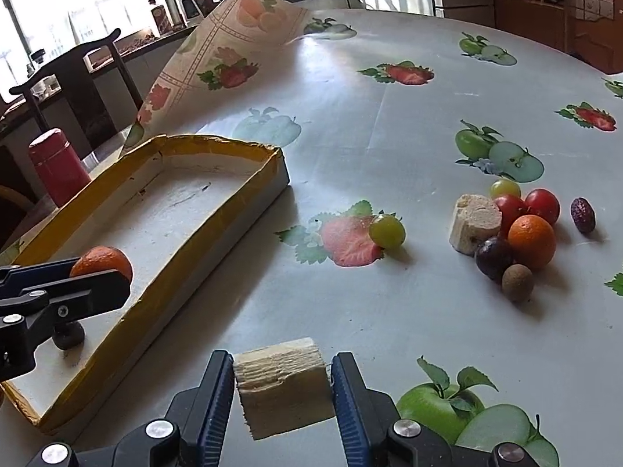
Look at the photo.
> Moving sideways, through which edge could the tangerine at <533, 240> leave the frame after the shorter trip: right or left?
A) right
B) left
A
> Which side, left or right, should the arm veer to avoid clipping the tray at <175, 204>?
A) right
B) left
A
> Dragging the mouse pointer from the pale fruit chunk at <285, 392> to the tangerine at <533, 240> in this image, which way would it move, left or right?
A) right
B) left
A
> Sliding the camera sideways to get the tray at <175, 204> out of the shot quickest, which way should it move, right or left?
A) left
B) right
B
